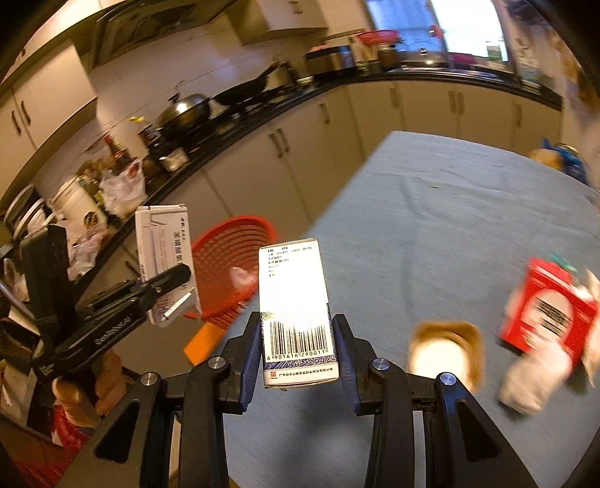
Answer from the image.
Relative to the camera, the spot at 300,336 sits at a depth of 10 centimeters.
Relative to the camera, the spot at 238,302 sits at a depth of 28 centimeters.
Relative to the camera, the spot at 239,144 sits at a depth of 82 centimeters.
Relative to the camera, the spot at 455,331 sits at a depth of 16 centimeters.
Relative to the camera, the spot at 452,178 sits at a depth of 31 centimeters.
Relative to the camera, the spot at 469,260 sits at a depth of 21 centimeters.
